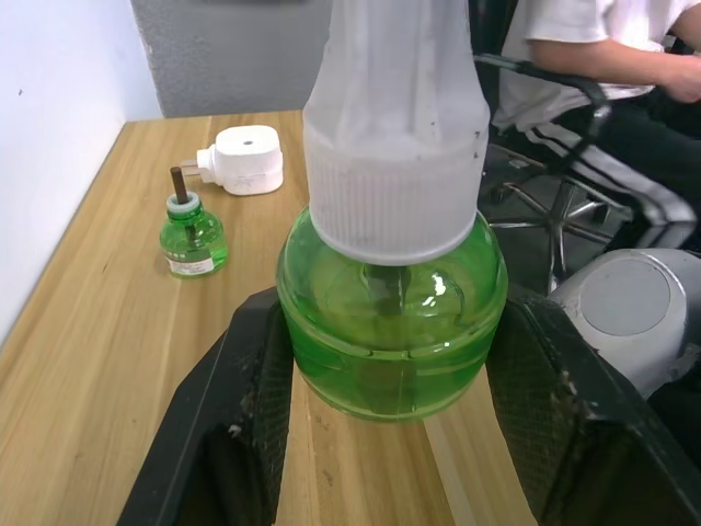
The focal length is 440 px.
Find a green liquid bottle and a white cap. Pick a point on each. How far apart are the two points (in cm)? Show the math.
Green liquid bottle: pixel (193, 241), depth ≈ 29.3 cm
White cap: pixel (398, 112), depth ≈ 5.4 cm
Gap across the image ≈ 10.9 cm
Depth gap = 29.3 − 5.4 = 23.9 cm
Distance = √(gap across the image² + depth gap²) = √(10.9² + 23.9²) = 26.3 cm
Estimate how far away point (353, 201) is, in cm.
5.8
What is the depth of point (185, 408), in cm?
6.0
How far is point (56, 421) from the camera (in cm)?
22.4
